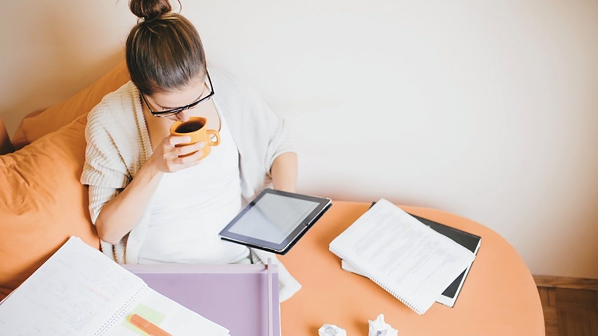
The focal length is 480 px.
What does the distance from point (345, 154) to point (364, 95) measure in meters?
0.22

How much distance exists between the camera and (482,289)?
3.99 ft

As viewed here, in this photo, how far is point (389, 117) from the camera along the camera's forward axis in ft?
4.75

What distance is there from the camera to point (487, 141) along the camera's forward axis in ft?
4.74

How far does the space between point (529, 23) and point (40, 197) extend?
4.11 ft

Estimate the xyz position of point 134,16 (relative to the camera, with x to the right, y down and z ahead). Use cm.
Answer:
(-47, -44, 139)

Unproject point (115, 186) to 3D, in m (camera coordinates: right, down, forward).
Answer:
(-0.44, 0.04, 1.16)

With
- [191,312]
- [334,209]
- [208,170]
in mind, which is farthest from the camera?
[334,209]

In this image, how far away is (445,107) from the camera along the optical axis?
1.40m

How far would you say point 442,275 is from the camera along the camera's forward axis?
3.91 feet

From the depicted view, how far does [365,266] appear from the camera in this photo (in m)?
1.23

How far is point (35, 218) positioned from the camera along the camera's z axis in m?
1.08

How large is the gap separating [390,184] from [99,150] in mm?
902

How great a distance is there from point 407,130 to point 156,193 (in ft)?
2.47

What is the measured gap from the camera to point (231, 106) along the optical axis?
4.25 ft

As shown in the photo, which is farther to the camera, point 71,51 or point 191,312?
point 71,51

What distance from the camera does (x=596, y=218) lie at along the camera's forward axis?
156 cm

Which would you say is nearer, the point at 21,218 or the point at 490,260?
the point at 21,218

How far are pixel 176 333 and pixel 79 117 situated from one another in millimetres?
668

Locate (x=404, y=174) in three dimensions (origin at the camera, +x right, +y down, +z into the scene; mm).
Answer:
(342, 21, 1563)

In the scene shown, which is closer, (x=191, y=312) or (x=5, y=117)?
(x=191, y=312)

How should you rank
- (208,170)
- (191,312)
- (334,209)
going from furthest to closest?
(334,209)
(208,170)
(191,312)

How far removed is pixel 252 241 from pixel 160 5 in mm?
578
